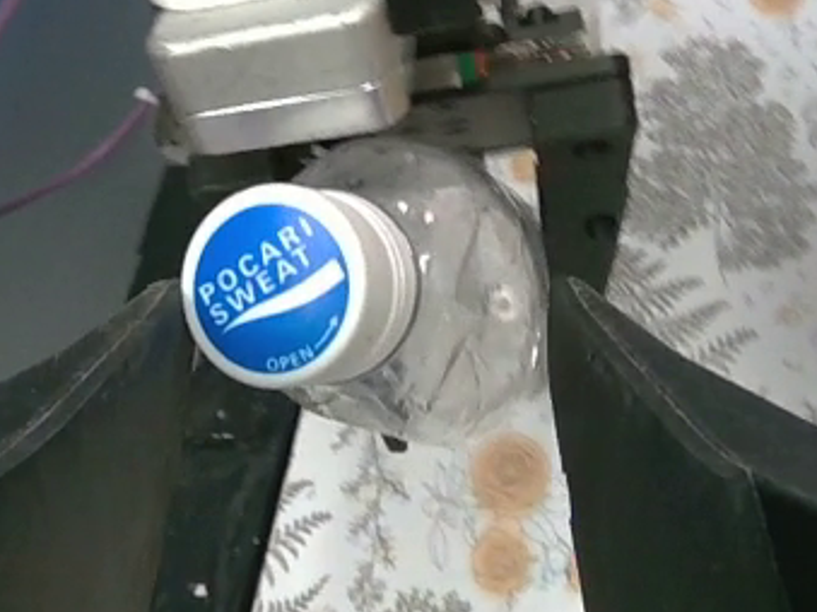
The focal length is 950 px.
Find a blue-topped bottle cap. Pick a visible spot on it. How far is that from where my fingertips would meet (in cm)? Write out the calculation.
Where the fingertips would meet: at (370, 301), depth ≈ 14.9 cm
Blue-topped bottle cap: at (295, 275), depth ≈ 13.4 cm
Forward = object depth - fingertip depth = 13.4 - 14.9 = -1.5 cm
Right of the fingertips ≈ -1.1 cm
Down from the fingertips ≈ -0.5 cm
Distance = sqrt(forward^2 + right^2 + down^2) = sqrt((-1.5)^2 + (-1.1)^2 + (-0.5)^2) = 1.9 cm
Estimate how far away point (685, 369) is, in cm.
10.3
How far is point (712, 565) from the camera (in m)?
0.074
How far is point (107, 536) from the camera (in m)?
0.099
